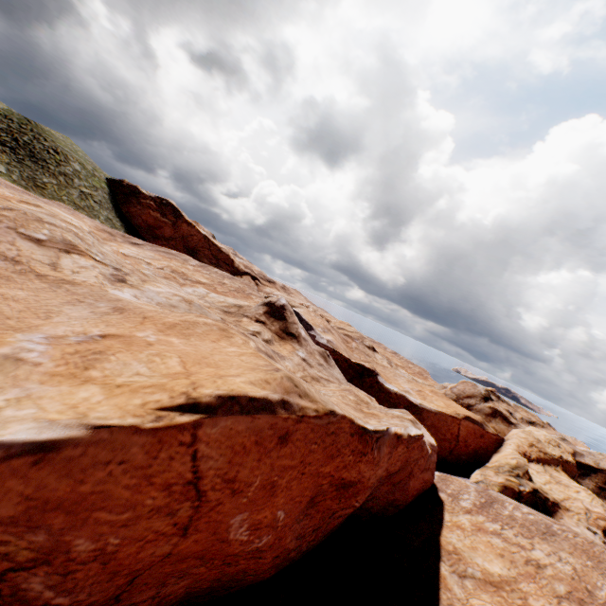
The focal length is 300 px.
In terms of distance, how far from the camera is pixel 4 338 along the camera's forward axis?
23.8ft

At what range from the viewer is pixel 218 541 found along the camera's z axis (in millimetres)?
7844

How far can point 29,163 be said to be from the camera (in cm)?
3572

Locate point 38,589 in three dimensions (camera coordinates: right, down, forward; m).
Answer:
(-4.99, 5.41, 5.72)

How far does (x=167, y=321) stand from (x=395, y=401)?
83.9 ft

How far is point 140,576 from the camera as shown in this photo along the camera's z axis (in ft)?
23.7

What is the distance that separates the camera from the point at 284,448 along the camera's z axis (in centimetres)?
809

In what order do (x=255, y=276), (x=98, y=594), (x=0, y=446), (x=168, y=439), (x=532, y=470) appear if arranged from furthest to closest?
(x=255, y=276)
(x=532, y=470)
(x=98, y=594)
(x=168, y=439)
(x=0, y=446)

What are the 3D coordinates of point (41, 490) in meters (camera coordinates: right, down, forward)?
(-4.22, 3.03, 4.88)

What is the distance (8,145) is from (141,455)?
4803cm

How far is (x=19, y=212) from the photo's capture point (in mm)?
14508

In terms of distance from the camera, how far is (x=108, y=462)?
5.39 m

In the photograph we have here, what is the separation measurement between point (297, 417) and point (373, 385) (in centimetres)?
2463

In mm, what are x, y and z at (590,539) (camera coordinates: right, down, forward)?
(15368, 12633, 16203)

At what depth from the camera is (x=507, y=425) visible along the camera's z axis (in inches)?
1649

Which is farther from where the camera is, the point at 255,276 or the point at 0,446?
the point at 255,276

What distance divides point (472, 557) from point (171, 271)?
30.7m

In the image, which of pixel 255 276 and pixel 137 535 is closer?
pixel 137 535

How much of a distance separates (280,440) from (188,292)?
21.0 meters

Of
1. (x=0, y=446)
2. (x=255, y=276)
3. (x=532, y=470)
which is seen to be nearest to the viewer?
(x=0, y=446)

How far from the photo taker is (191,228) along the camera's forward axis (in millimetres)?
48906

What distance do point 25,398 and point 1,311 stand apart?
4813 millimetres

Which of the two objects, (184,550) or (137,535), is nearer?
(137,535)
